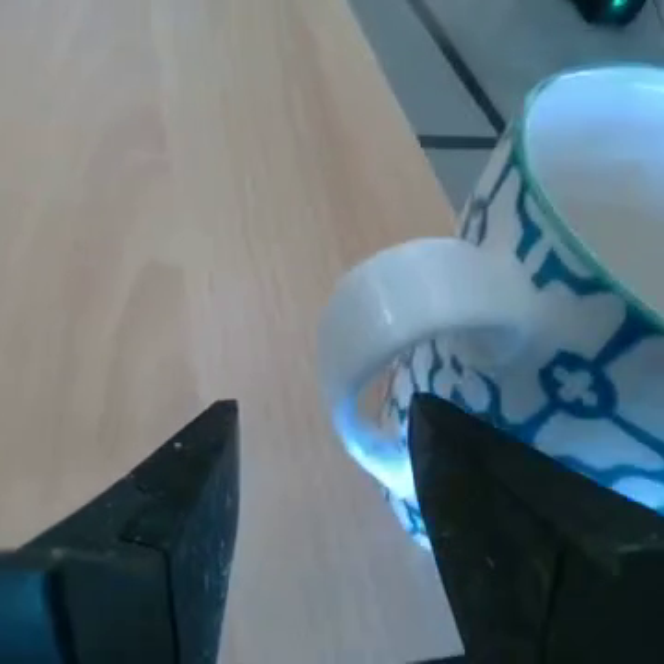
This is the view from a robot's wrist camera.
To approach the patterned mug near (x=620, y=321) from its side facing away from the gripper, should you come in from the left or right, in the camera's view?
right
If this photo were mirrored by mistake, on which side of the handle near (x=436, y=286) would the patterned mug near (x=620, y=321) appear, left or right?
left
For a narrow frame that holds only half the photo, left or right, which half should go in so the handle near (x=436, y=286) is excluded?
left
